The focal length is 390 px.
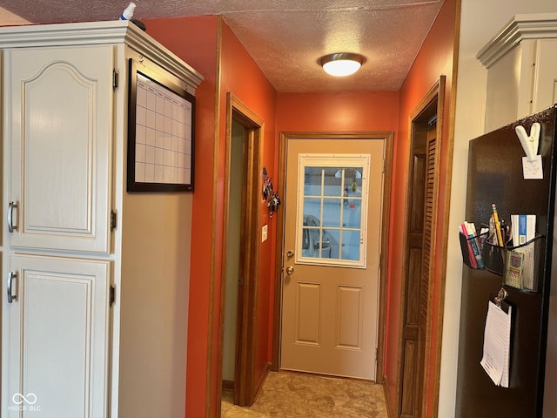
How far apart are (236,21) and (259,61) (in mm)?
567

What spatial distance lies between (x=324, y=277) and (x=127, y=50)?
2.42m

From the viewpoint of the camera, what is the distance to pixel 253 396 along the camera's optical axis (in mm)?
2900

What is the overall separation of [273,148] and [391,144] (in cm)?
95

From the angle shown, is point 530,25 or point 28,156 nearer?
point 530,25

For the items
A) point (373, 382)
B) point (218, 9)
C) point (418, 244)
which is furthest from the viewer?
point (373, 382)

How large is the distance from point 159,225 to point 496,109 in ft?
4.57

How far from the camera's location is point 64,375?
1.46 meters

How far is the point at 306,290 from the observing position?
3.32 metres

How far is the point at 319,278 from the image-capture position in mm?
3299

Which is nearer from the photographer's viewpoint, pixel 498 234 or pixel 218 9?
pixel 498 234

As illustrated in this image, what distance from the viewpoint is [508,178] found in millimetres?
1123

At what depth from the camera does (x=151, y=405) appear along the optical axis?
1.66 m

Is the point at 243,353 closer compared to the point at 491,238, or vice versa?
the point at 491,238

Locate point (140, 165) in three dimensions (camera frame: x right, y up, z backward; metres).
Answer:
(-0.53, 0.17, -1.48)

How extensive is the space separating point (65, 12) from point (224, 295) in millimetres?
1636

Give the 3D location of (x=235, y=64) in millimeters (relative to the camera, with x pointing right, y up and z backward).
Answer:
(-236, 795, -2119)

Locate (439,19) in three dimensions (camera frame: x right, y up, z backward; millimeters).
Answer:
(723, 848, -1729)

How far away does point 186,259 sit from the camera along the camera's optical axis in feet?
6.27

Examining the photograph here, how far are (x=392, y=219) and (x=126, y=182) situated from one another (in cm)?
227

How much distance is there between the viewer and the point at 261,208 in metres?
2.84

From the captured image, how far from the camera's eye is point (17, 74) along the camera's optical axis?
1.46 metres

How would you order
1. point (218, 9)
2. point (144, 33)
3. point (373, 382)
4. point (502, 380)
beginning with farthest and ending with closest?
point (373, 382)
point (218, 9)
point (144, 33)
point (502, 380)
